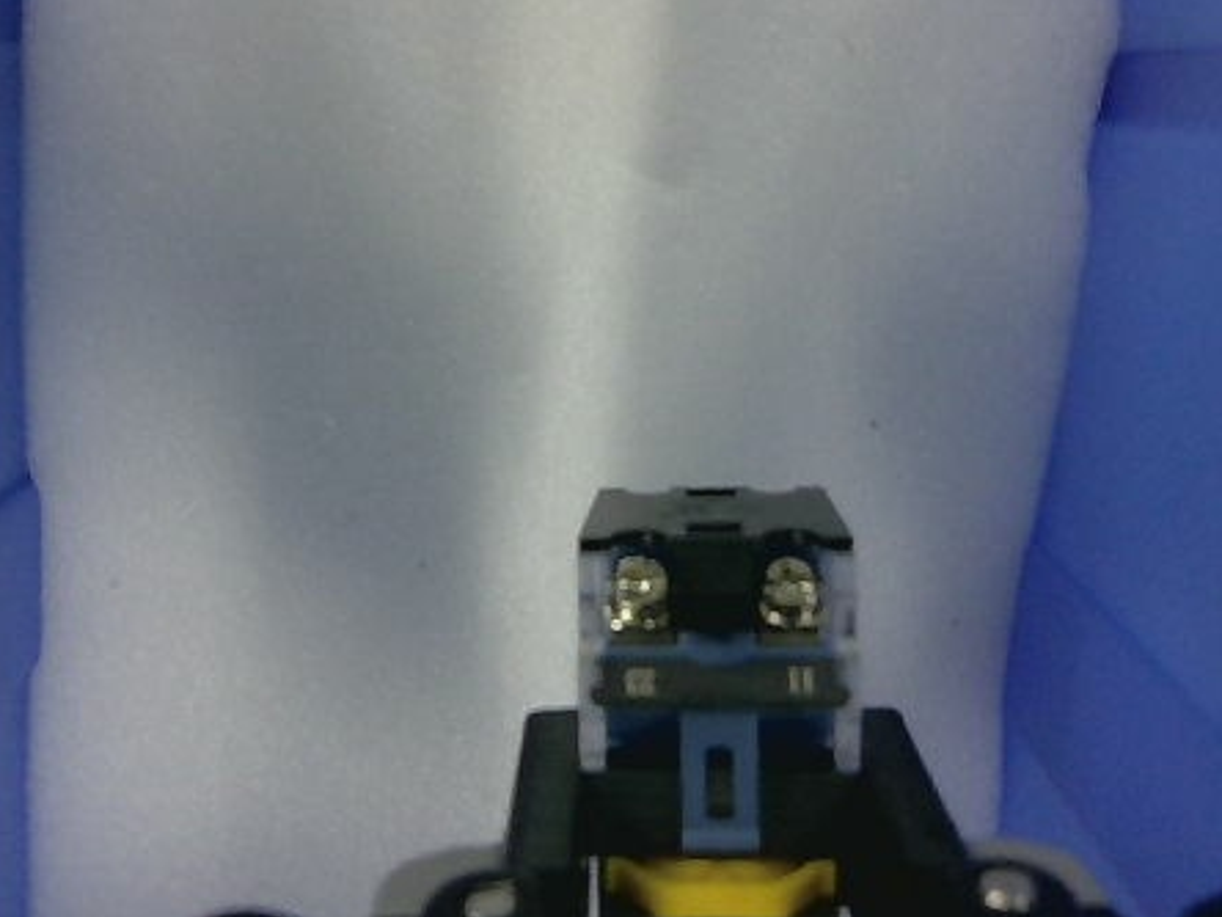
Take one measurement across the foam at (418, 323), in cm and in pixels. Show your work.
True span ≈ 18.6 cm
Edge pixels: (31, 323), (1066, 323)
Span in the image = 1066 - 31 = 1035 px
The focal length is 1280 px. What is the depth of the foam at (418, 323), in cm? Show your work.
Depth = focal length × true span / span in the image = 1280 × 18.6 / 1035 = 23.0 cm
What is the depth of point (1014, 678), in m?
0.244
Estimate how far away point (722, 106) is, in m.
0.225
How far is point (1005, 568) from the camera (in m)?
0.244
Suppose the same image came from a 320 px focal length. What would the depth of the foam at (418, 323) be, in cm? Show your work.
Depth = focal length × true span / span in the image = 320 × 18.6 / 1035 = 5.8 cm
